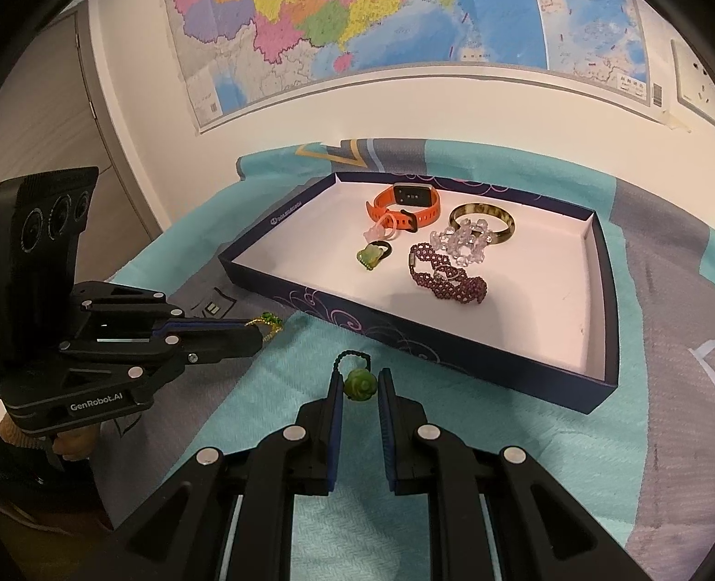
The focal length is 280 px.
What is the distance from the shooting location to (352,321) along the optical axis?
0.555 feet

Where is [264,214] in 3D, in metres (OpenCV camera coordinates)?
(-0.122, -0.101, 0.349)

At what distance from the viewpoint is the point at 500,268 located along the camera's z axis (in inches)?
7.61

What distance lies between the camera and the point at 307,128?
0.435 m

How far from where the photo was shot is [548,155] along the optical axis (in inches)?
10.04

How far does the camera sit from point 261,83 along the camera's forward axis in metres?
0.404

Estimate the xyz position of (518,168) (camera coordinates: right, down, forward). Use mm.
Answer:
(192, -151, 277)

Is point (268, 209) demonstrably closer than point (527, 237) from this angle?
No

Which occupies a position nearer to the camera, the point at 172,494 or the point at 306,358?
the point at 172,494

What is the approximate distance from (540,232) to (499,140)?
151 millimetres

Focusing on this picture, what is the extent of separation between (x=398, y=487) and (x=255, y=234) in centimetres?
25.0

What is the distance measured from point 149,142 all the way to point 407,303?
47.95 inches

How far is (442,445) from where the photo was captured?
0.068 meters

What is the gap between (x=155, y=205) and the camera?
3.540ft

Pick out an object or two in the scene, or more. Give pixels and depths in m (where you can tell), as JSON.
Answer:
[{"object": "orange watch", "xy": [406, 201], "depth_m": 0.283}, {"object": "clear bead bracelet", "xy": [463, 244]}, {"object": "black cord", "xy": [361, 383]}, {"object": "purple beaded bracelet", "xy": [448, 277]}, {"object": "tortoiseshell bangle", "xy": [484, 222]}, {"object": "wall", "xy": [402, 107], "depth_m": 0.328}]

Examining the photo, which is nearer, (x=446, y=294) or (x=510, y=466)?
(x=510, y=466)

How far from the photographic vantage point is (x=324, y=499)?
4.19 inches

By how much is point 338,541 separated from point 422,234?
0.761ft
